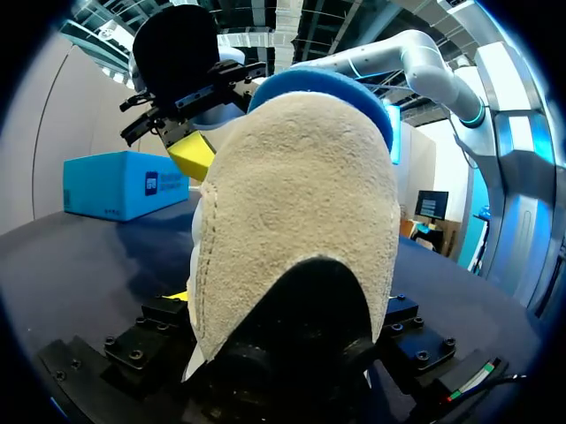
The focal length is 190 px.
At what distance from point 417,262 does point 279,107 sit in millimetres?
318

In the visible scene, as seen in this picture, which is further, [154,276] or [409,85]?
[409,85]

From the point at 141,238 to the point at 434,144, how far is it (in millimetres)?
3481

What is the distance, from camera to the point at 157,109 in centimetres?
10.6

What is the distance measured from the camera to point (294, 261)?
0.05m

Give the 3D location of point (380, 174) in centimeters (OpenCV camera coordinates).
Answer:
(3.7, -1.6, 6.2)

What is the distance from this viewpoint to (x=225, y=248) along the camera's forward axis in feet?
0.19

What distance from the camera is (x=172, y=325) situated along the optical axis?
66 millimetres

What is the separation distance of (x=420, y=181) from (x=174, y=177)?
112.48 inches

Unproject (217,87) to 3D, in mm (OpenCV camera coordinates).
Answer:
(-52, -106, 121)

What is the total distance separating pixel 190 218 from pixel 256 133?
1.207 feet

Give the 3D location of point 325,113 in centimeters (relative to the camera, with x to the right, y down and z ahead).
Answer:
(1.6, -3.7, 5.9)

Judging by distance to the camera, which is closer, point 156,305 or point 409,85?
point 156,305

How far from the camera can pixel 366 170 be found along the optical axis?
6.0 cm

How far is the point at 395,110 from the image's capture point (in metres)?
1.46

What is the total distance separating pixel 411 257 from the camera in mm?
268

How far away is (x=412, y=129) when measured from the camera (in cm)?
193.8

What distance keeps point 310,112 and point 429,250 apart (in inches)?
16.34

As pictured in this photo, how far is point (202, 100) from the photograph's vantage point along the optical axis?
0.12 m

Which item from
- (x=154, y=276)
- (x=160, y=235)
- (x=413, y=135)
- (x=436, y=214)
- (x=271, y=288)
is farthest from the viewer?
(x=413, y=135)

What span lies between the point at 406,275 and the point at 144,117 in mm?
334

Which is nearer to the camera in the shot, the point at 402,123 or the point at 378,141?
the point at 378,141

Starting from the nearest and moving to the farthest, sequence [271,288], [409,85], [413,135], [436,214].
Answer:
1. [271,288]
2. [409,85]
3. [436,214]
4. [413,135]
